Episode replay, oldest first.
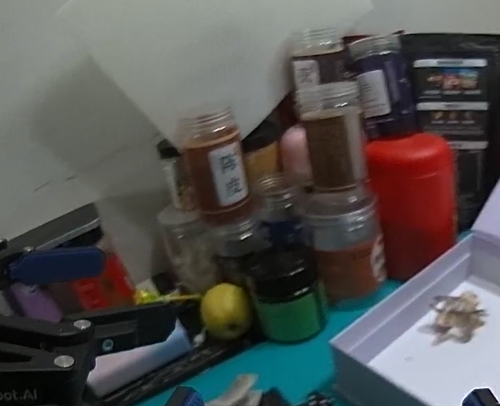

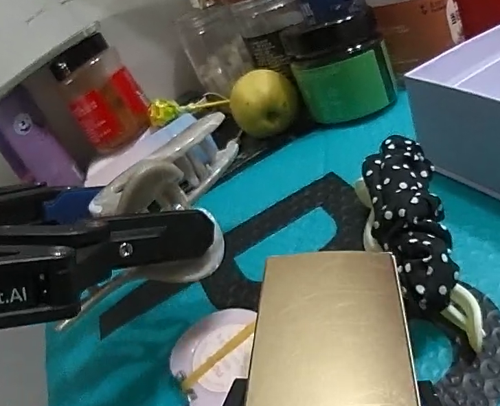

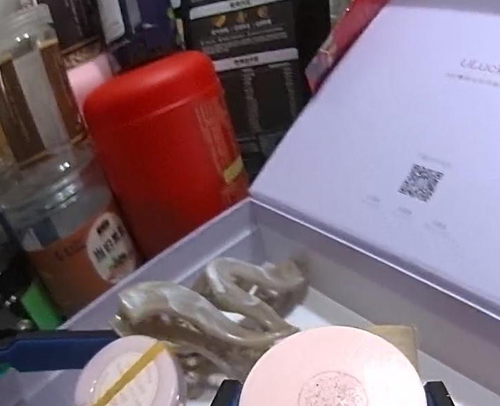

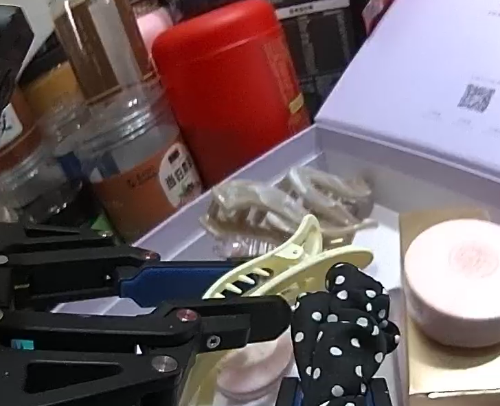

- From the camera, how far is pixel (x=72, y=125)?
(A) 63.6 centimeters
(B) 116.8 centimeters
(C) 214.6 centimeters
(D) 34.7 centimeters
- D
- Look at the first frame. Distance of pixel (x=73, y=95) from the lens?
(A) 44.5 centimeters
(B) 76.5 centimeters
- A
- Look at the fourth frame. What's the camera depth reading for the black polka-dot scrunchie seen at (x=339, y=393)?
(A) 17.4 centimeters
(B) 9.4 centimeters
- B
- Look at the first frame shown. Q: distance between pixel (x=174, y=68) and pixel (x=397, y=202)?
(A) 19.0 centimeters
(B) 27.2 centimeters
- B
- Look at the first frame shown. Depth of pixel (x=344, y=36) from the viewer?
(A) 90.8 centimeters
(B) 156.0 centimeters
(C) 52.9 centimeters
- C
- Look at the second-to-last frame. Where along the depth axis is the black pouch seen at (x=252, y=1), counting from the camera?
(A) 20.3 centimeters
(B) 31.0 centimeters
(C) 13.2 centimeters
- B
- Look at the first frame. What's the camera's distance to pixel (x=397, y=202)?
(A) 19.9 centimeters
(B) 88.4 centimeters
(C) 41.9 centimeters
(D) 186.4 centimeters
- C
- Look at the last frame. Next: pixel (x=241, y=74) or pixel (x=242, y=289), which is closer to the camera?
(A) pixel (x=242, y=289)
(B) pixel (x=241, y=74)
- A
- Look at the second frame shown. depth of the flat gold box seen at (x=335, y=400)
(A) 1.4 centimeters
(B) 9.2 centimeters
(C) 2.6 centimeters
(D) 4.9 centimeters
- B
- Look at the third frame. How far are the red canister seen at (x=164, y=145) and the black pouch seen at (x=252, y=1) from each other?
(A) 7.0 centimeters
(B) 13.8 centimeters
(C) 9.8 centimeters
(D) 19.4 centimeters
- B
